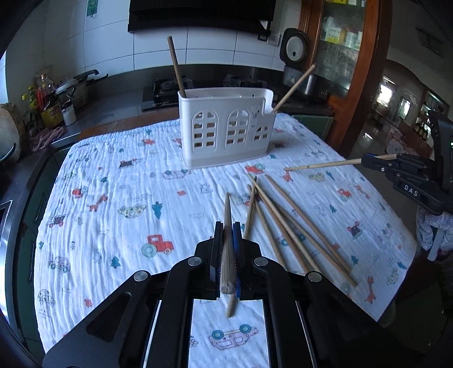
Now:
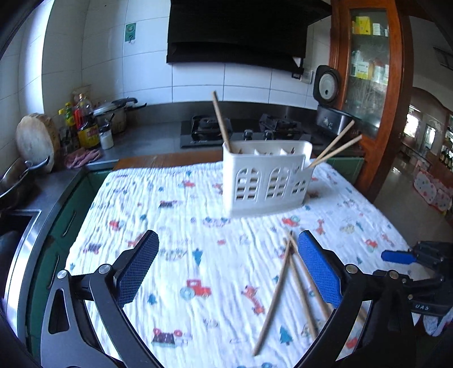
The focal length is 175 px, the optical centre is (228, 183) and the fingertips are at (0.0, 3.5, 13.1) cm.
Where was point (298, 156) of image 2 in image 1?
[257, 99]
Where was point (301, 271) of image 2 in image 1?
[270, 218]
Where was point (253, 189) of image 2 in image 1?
[211, 135]
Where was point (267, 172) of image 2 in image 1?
[224, 116]
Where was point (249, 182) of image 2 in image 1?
[206, 127]
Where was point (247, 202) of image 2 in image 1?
[207, 150]
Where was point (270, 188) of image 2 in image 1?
[229, 133]
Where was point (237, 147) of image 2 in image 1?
[192, 95]
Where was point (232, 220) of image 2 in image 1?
[192, 171]
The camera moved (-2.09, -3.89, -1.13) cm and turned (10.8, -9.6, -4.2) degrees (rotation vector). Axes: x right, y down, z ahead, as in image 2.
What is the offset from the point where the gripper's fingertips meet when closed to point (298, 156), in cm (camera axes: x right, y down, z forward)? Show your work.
Same point in image 1: (257, 99)
Lens distortion: too large to triangulate
Depth: about 30.1 cm
Right of the camera: about 12.9 cm
Down from the camera: about -4.8 cm
Offset = (right, down, depth) - fingertips = (12.9, -4.8, 30.1) - (0.0, 3.5, 13.1) = (12.9, -8.3, 17.0) cm
Between the fingers? no
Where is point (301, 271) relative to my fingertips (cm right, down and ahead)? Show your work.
Same point in image 1: (270, 218)
Lens distortion: too large to triangulate
Depth: about 24.9 cm
Right of the camera: about 12.3 cm
Down from the camera: about 14.9 cm
Offset = (right, down, depth) - fingertips = (12.3, 14.9, 24.9) - (0.0, 3.5, 13.1) = (12.3, 11.4, 11.8) cm
Between the fingers? no
